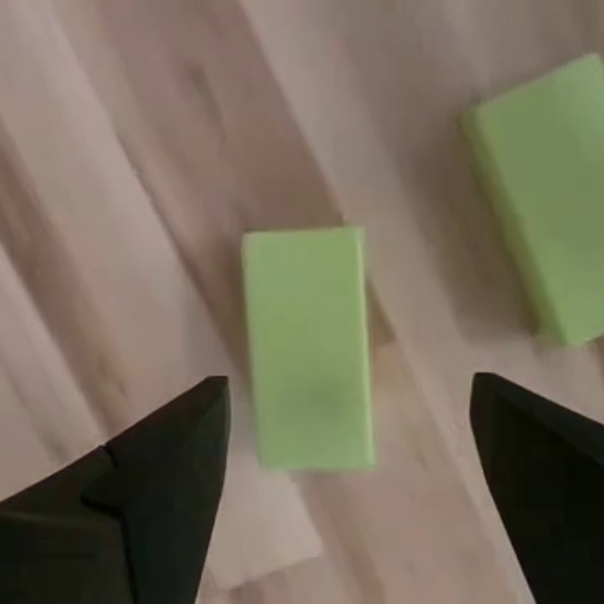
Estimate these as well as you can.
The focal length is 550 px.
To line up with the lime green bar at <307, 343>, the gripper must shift left.
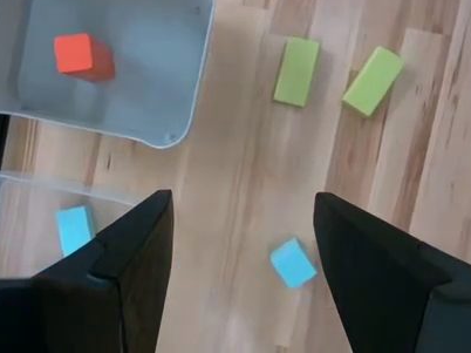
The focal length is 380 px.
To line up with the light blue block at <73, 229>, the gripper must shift left.
